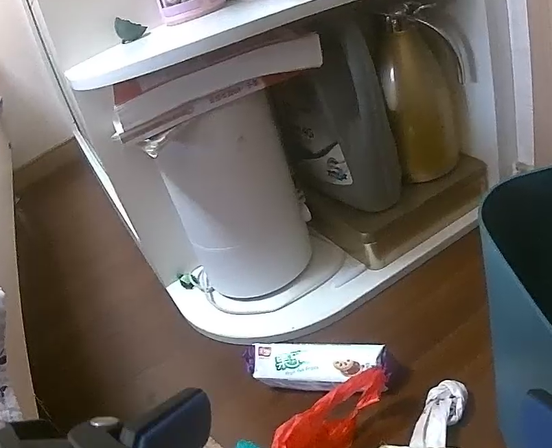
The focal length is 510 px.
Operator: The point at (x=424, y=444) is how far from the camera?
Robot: 52.7 cm.
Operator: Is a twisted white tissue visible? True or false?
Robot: True.
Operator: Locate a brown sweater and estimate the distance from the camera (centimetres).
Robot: Can't see any brown sweater.
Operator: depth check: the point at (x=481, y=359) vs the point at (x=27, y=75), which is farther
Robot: The point at (x=27, y=75).
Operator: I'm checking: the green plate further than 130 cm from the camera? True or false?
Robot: No green plate visible.
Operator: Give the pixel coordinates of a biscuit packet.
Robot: (x=318, y=363)
